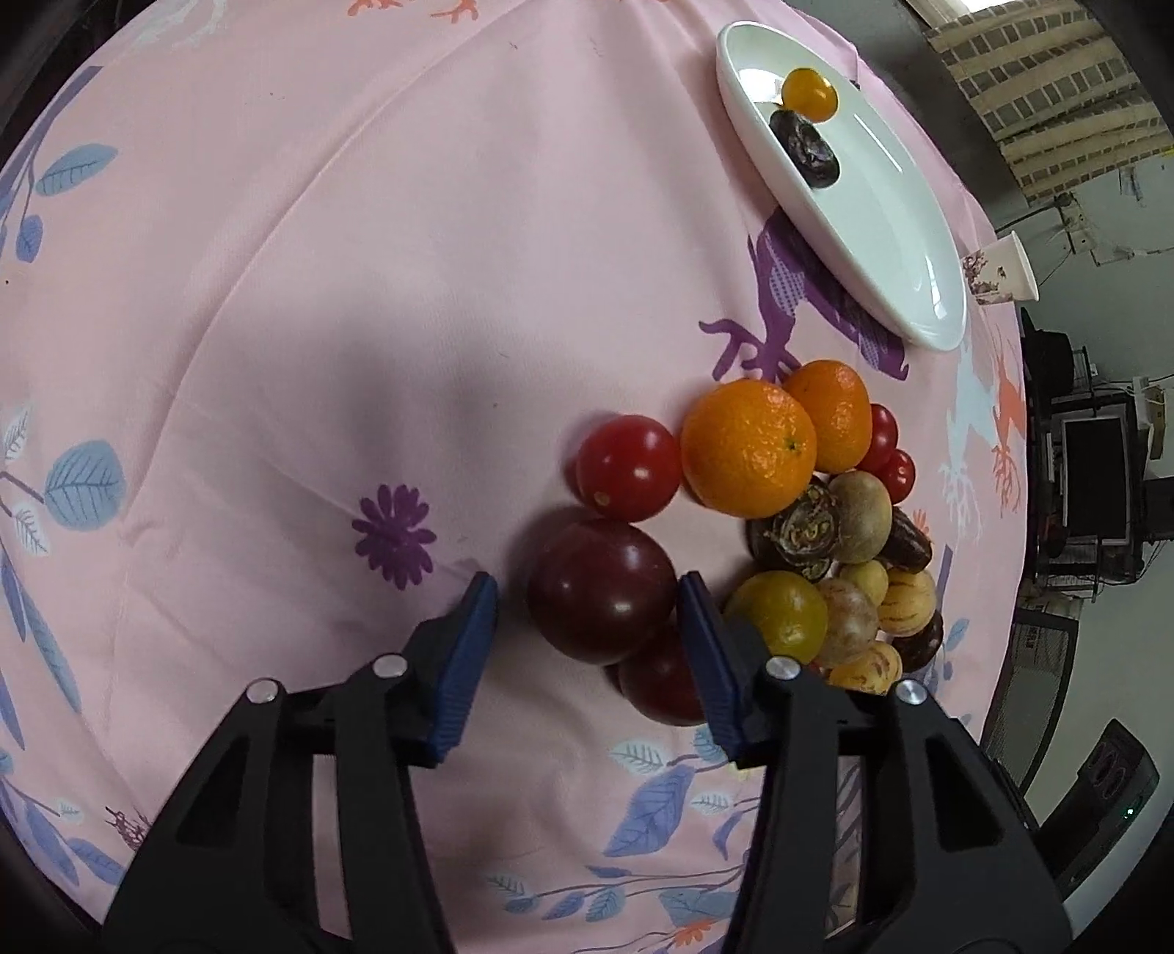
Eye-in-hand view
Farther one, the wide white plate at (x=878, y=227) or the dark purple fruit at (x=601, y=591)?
The wide white plate.
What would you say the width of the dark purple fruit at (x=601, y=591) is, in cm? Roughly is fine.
4 cm.
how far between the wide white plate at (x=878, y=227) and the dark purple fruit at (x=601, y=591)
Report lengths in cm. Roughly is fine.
31 cm.
